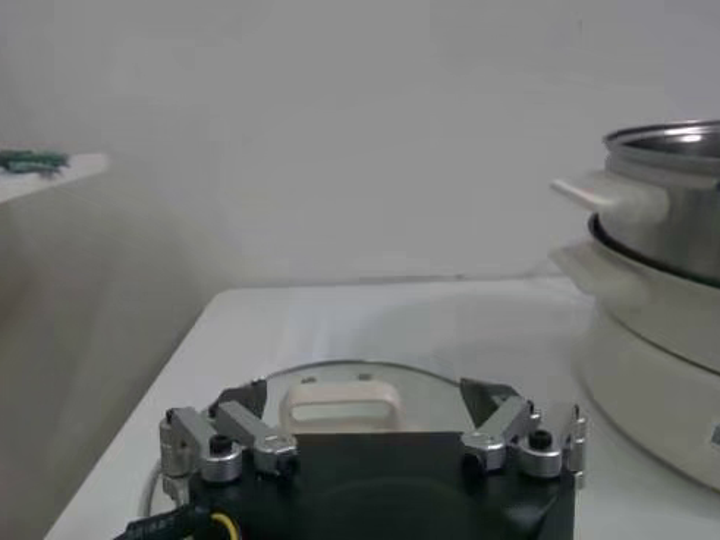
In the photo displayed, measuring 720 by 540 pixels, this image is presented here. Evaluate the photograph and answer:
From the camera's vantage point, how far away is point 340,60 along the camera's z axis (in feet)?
2.010

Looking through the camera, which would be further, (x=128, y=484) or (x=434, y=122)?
(x=434, y=122)

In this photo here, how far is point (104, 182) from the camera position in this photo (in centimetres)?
66.6

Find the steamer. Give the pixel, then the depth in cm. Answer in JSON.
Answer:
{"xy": [710, 191], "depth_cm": 28.4}

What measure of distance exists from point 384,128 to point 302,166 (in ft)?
0.395

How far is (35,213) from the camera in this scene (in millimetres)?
680

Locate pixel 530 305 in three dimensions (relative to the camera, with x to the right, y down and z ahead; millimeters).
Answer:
(210, 45, 609)

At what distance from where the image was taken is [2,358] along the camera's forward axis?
0.756 meters

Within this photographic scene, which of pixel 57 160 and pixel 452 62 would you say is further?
pixel 452 62

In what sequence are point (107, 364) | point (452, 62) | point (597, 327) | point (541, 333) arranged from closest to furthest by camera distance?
point (597, 327)
point (541, 333)
point (452, 62)
point (107, 364)

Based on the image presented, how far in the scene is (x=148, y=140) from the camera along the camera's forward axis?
64.8 centimetres

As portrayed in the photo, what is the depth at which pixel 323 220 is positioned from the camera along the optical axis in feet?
2.235

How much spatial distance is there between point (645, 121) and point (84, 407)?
0.941 m

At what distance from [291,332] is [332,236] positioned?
0.175 m

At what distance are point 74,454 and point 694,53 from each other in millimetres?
1100

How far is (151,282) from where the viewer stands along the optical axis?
713 mm

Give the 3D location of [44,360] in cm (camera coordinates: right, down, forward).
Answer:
(-51.4, 14.6, 75.6)

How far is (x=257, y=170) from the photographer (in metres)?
0.659
